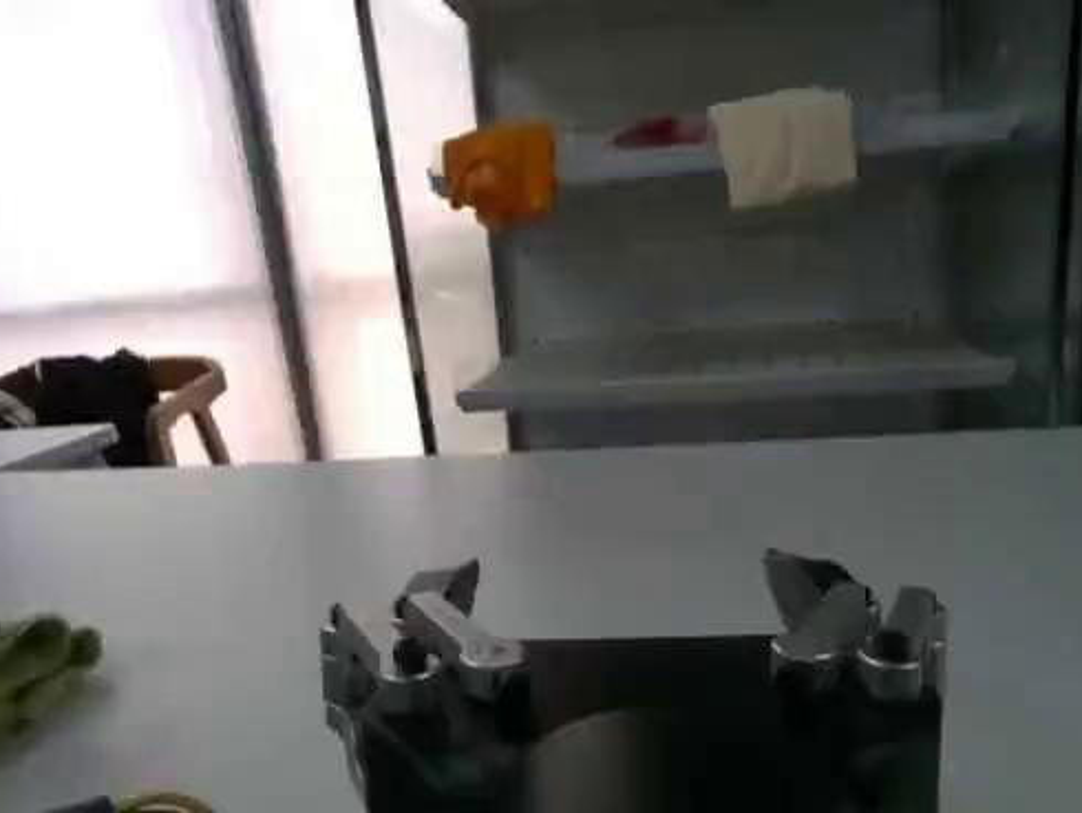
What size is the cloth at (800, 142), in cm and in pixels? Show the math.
Real size ~ 18.9 cm
Edge pixels: (723, 159), (853, 131)
Apparent size = sqrt((853 - 723)**2 + (159 - 131)**2) = 133 px
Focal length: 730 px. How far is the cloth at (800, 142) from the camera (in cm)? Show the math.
Depth = focal length * real size / apparent size = 730 * 18.9 / 133 = 103.7 cm
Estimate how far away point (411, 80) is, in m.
1.68
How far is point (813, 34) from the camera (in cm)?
137.0
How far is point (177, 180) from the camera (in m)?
1.93
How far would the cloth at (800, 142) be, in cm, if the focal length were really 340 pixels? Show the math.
Depth = focal length * real size / apparent size = 340 * 18.9 / 133 = 48.3 cm
